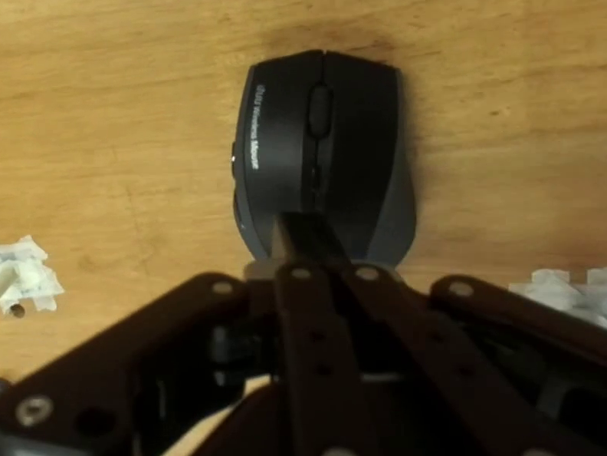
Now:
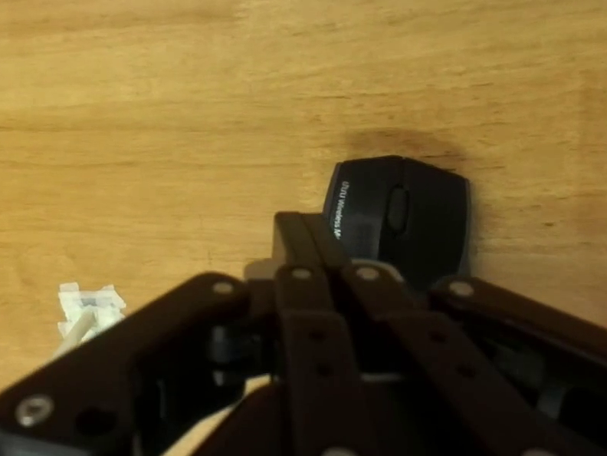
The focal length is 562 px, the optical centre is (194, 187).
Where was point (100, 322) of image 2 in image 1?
[24, 278]
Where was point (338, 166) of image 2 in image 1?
[252, 69]
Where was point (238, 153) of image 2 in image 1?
[144, 70]
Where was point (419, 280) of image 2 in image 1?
[350, 190]
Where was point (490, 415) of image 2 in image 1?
on the gripper
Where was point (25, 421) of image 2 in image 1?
on the gripper
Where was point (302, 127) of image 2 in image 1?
[210, 29]
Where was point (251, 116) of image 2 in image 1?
[152, 23]
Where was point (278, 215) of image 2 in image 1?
moved
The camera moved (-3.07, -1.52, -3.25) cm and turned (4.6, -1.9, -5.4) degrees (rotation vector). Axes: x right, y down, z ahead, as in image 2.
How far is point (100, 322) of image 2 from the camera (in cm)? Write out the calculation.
Match in image 1: (24, 278)
Lens distortion: small
Without the rotation = (24, 278) rotated by (-4.6, 1.9, 5.4) degrees = (32, 308)
Shift in x = 32 - 100 = -68 px
Pixels from centre = 32 - 194 = -162 px
Depth = (focal length * move right - pixels from centre * move ahead) / shift = (562 * (-3.07) - (-162) * (-3.25)) / (-68) = (-1725.34 - 526.5) / (-68) = -2251.84 / (-68) = 33.1 cm
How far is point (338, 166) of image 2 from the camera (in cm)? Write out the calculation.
Match in image 1: (252, 69)
Lens distortion: small
Without the rotation = (252, 69) rotated by (-4.6, 1.9, 5.4) degrees = (279, 122)
Shift in x = 279 - 338 = -59 px
Pixels from centre = 279 - 194 = 85 px
Depth = (focal length * move right - pixels from centre * move ahead) / shift = (562 * (-3.07) - 85 * (-3.25)) / (-59) = (-1725.34 - (-276.25)) / (-59) = -1449.09 / (-59) = 24.6 cm
